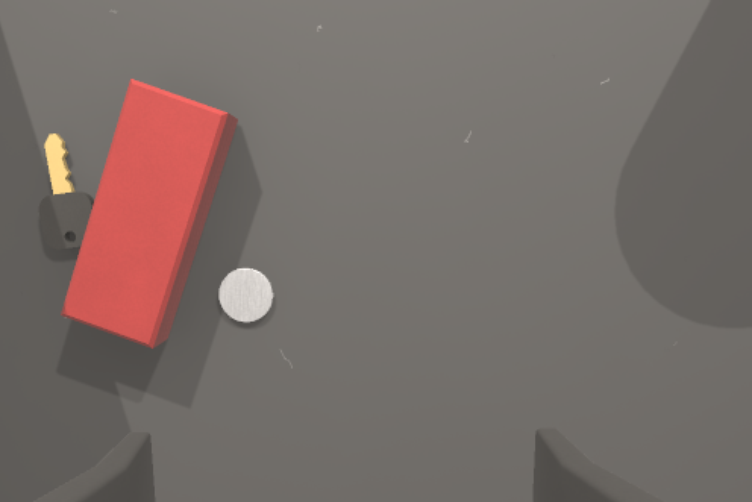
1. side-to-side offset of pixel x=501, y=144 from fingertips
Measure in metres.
right 0.052 metres
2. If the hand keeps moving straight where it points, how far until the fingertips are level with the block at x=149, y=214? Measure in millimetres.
54 millimetres
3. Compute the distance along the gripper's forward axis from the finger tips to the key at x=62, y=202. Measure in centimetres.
7.0 centimetres
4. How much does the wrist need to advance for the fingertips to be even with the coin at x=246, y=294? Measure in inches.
2.6 inches
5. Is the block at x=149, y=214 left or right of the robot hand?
left
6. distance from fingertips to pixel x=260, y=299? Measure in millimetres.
77 millimetres
